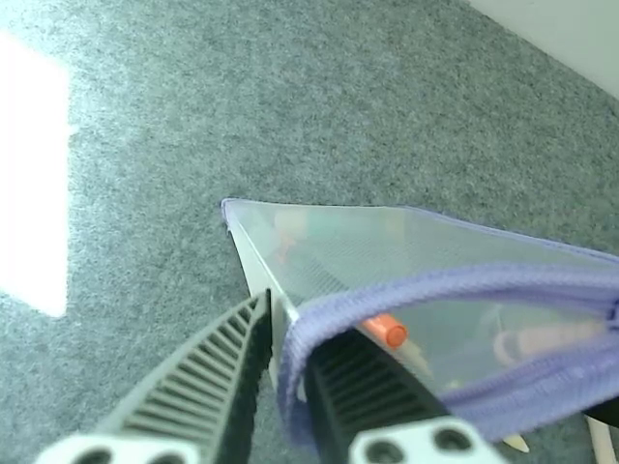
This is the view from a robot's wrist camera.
Between point <22, 312> and point <579, 50>, the greater distance from the camera belongs to point <579, 50>.
Between point <318, 14> and point <145, 248>, the greater distance from the camera belongs to point <318, 14>.
Between point <217, 72> and point <602, 175>, the greater distance from the camera belongs to point <602, 175>.
The range from the camera to point <225, 417> is 84 millimeters.
Measured point to point, point <145, 248> and point <225, 417> are 210 millimeters apart.
